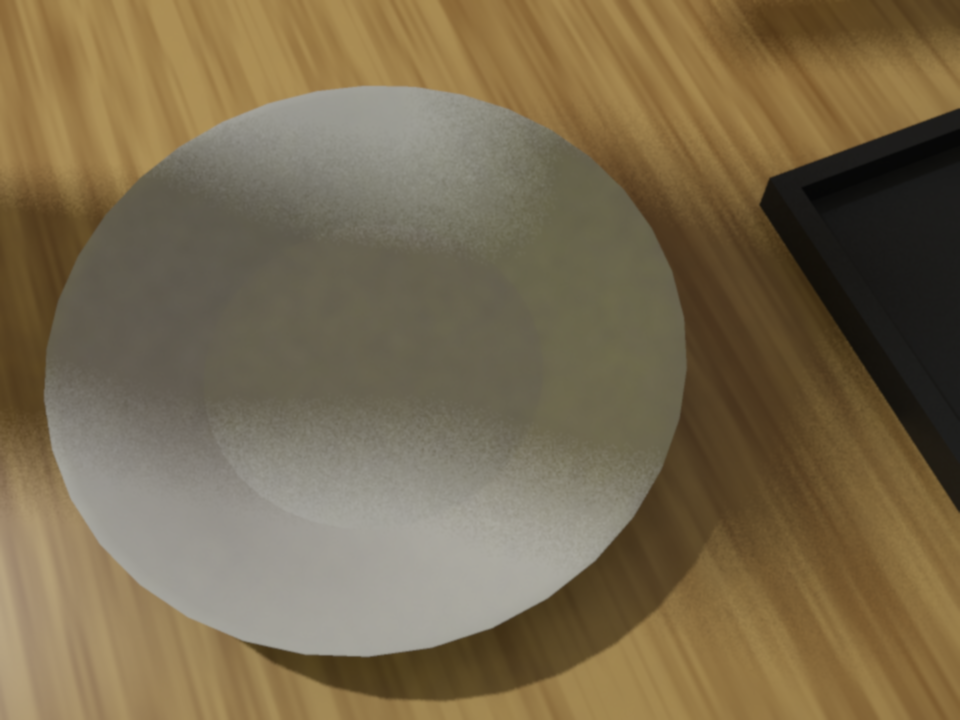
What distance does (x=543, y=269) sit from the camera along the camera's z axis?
0.309 m

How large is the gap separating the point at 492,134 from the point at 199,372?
10.7 centimetres

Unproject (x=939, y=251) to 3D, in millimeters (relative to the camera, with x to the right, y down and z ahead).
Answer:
(132, -31, 317)

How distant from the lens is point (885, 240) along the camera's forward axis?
0.319m

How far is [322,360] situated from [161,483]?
0.054 meters

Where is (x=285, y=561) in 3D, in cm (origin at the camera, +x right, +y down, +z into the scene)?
(-4.8, 4.9, 26.9)

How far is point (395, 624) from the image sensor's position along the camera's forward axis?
0.252 m

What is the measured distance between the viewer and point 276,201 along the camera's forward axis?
31.8 cm

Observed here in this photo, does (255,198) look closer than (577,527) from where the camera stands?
No

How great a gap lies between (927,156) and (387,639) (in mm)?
216

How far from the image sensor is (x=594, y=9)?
364 millimetres

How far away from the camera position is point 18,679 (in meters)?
0.267

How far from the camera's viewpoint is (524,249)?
31.2 centimetres

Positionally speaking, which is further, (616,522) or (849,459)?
(849,459)

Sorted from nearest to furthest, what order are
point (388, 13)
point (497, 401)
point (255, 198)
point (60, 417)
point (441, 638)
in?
point (441, 638) < point (60, 417) < point (497, 401) < point (255, 198) < point (388, 13)

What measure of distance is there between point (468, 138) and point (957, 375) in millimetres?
151

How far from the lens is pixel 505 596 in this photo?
25.4 centimetres

